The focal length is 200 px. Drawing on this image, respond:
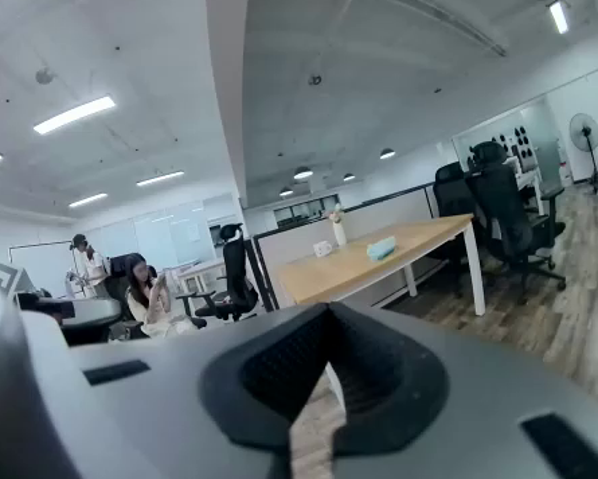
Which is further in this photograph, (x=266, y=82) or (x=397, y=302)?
(x=266, y=82)

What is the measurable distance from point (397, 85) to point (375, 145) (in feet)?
8.755

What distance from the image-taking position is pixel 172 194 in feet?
17.033

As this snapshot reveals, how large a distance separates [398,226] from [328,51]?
2.961 m

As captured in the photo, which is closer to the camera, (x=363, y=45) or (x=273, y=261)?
(x=273, y=261)

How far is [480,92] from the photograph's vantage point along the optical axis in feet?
9.823

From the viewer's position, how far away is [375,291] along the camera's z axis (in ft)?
5.829

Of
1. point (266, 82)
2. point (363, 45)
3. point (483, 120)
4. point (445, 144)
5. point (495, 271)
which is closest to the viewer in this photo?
point (495, 271)

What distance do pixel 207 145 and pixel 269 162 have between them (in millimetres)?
1965

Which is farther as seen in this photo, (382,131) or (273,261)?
(382,131)

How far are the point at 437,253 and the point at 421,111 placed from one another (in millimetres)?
5172

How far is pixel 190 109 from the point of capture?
10.321 feet

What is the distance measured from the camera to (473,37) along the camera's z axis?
1.656 metres

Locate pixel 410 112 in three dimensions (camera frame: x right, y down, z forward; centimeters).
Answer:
(317.5, -360.7, 453.4)

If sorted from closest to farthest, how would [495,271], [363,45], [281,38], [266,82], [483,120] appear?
[495,271] < [281,38] < [363,45] < [266,82] < [483,120]

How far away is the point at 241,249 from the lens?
5.985ft

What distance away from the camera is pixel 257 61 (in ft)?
7.660

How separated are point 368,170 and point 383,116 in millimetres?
2325

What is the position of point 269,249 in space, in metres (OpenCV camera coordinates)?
(-0.218, 0.076, 1.517)

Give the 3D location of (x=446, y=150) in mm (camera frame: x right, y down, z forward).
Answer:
(4723, -2752, 5017)

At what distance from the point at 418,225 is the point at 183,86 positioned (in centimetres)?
382.2

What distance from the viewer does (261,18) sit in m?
1.607

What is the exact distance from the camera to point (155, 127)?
10.681ft
